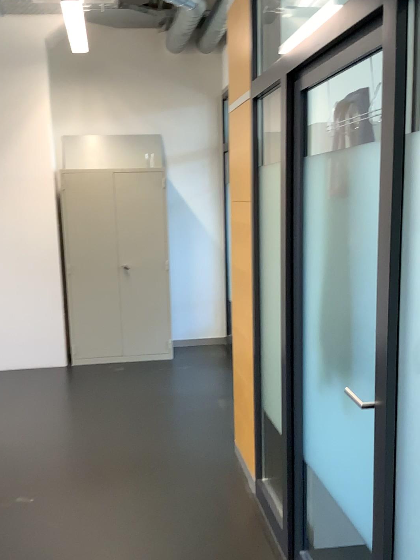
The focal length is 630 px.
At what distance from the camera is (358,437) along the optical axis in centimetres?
203

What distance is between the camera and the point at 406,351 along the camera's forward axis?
62.2 inches

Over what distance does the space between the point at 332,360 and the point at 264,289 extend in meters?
0.88

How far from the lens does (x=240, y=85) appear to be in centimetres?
324

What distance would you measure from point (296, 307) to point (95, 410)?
2745 mm

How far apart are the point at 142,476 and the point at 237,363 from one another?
2.83ft

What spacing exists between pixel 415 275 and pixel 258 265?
1.67 m

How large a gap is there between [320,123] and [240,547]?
6.25 feet

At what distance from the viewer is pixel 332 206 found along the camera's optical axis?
2.22 meters

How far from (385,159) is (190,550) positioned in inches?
81.5

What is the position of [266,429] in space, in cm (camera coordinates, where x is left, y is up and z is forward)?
(-29, -74, 314)

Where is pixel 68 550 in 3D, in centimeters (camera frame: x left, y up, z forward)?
(65, -125, 286)

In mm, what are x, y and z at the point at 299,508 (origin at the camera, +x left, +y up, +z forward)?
(-385, -982, 2688)

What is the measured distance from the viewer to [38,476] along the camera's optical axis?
3.64 m

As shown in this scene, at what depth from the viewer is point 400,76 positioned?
1.55 m

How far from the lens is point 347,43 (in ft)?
6.35

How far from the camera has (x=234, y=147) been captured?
3.35m

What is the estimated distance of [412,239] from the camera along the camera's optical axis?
1.57m
